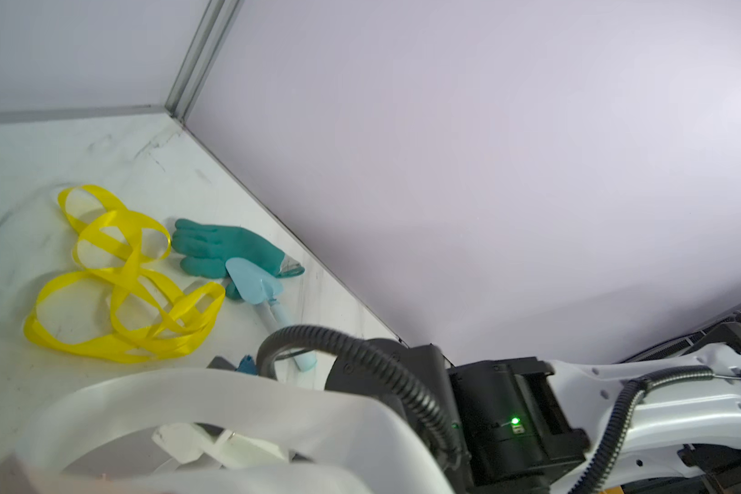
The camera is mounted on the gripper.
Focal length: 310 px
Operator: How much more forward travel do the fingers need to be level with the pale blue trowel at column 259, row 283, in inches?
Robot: approx. 13 in
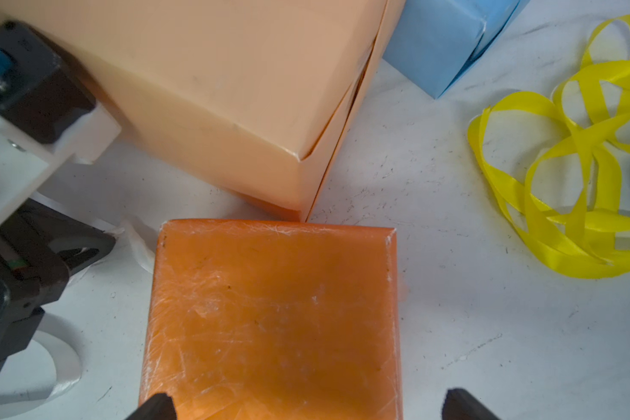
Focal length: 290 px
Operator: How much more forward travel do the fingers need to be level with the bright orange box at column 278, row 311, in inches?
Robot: approx. 2 in
